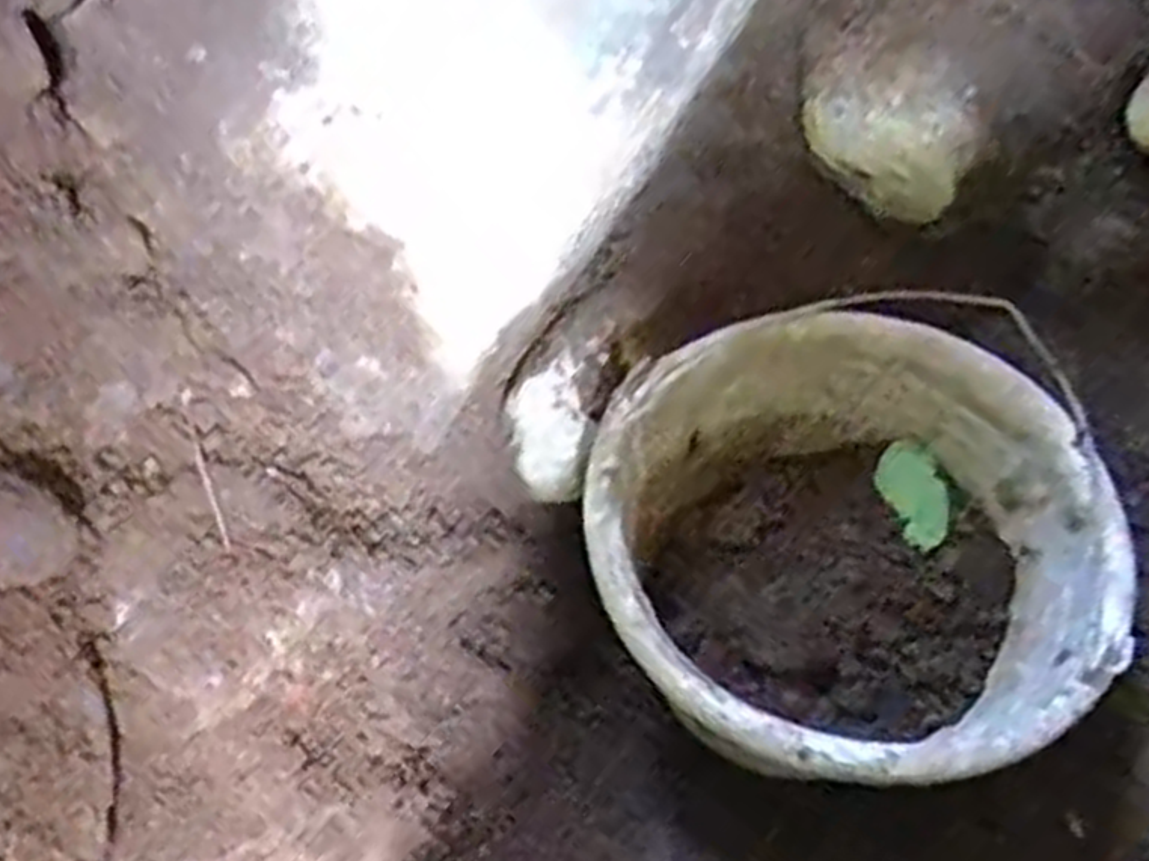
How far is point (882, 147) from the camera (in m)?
0.616
